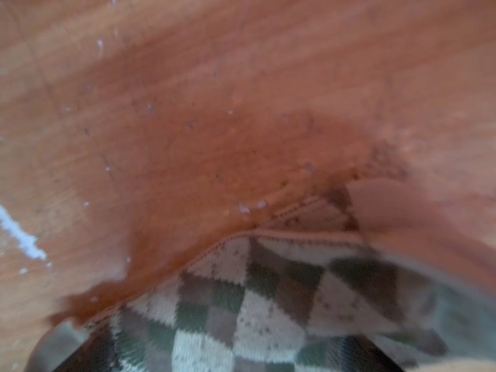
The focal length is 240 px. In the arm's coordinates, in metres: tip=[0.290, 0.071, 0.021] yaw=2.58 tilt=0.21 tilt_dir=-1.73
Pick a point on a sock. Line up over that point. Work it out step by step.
Sock: at (226, 330)
Spot straight below the gripper: (224, 340)
Gap right in the image: about 0.001 m
Gap up in the image: about 0.006 m
Image right, in the arm's axes = (cos(yaw), sin(yaw)) = (cos(2.58), sin(2.58)) = (-0.846, 0.533)
Image up, in the arm's axes = (-sin(yaw), cos(yaw)) = (-0.533, -0.846)
Move = gap right * image right + gap up * image up = 0.001 * (-0.846, 0.533) + 0.006 * (-0.533, -0.846) = (-0.004, -0.005) m
Target = tip + move = (0.290, 0.071) + (-0.004, -0.005) = (0.286, 0.066) m
Distance to move = sqrt((-0.004)^2 + (-0.005)^2) = 0.006 m
Lined up before the move (within 0.02 m)? 0.006 < 0.02, so yes
